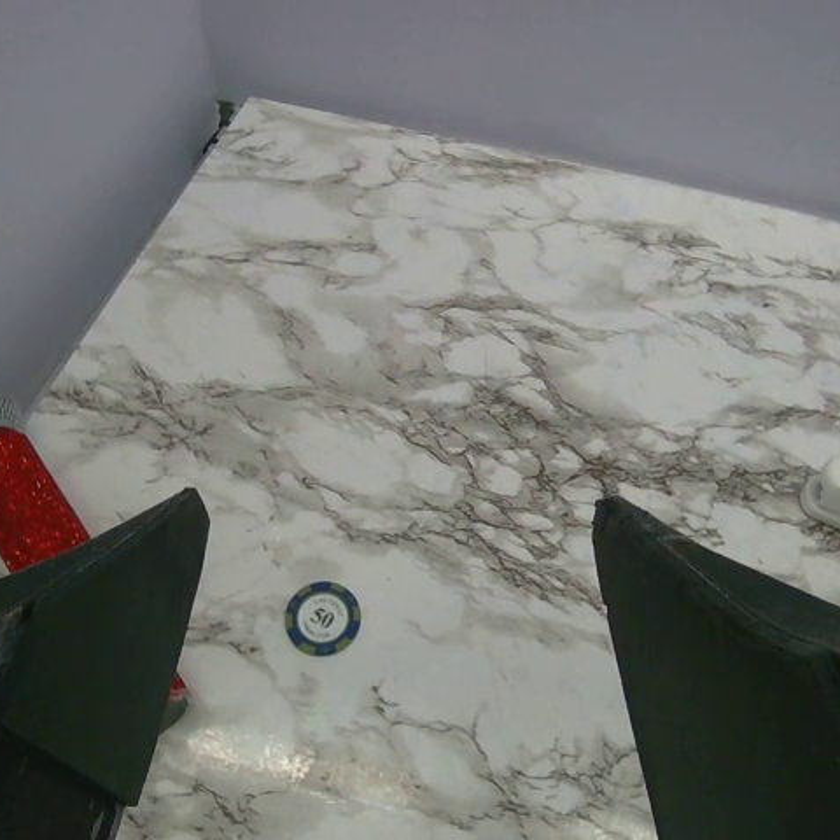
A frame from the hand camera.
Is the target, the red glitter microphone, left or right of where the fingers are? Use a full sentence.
In this image, the red glitter microphone sits on the gripper's left.
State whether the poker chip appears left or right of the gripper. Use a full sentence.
From the hand's current position, the poker chip is to the left.
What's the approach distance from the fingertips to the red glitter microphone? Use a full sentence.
Moving straight along its axis, the tool tip reaches the level of the red glitter microphone after 0.118 m.
